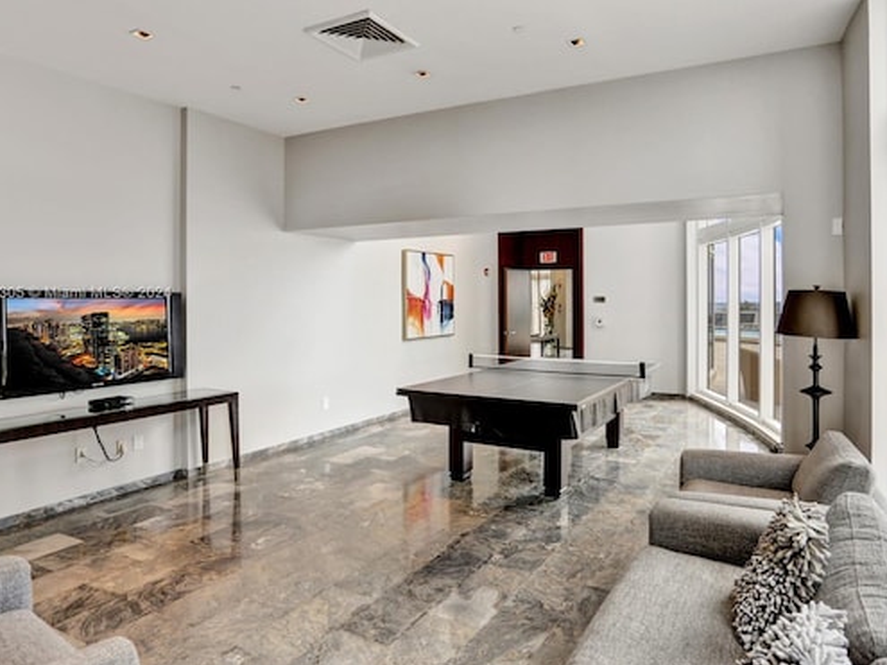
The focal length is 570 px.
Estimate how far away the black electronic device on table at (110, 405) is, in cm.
423.0
